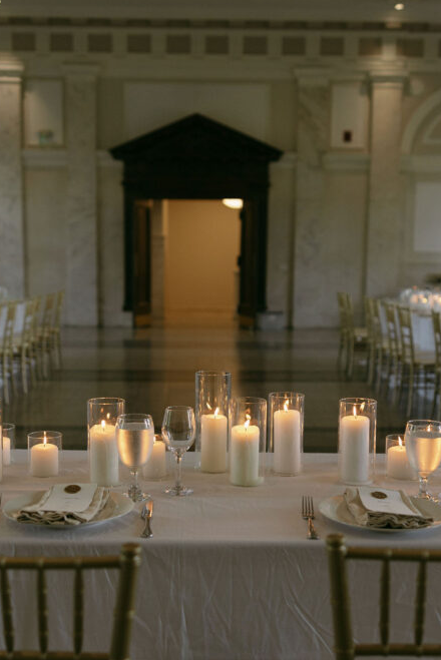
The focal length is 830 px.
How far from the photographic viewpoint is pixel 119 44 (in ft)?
49.0

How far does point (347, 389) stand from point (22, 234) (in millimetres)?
8479

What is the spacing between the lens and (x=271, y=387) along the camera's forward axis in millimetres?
8675

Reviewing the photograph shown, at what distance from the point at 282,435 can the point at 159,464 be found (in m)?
0.35

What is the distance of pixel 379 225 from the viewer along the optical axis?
50.1 ft

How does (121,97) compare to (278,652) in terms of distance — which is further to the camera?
(121,97)

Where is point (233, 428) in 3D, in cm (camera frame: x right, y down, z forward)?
(3, 26, 221)

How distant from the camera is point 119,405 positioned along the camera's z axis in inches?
90.7

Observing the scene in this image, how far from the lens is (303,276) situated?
1536cm

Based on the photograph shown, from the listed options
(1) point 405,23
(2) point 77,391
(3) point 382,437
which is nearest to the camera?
(3) point 382,437

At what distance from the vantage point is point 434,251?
15.6 meters

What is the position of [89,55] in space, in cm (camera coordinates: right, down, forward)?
(-233, -488, 1488)

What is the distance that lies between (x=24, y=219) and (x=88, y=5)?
389cm

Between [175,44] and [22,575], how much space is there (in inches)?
567

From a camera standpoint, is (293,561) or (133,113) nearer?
(293,561)

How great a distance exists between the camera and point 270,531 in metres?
1.86

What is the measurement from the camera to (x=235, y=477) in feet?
7.25

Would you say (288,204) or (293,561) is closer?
(293,561)

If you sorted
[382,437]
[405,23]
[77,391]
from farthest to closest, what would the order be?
[405,23] > [77,391] > [382,437]

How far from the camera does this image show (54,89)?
14920 millimetres

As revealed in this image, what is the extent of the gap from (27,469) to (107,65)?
45.0 ft

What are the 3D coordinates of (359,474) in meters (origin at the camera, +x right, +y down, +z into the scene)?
(0.38, 0.39, 2.25)

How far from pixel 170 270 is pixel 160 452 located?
18948 mm
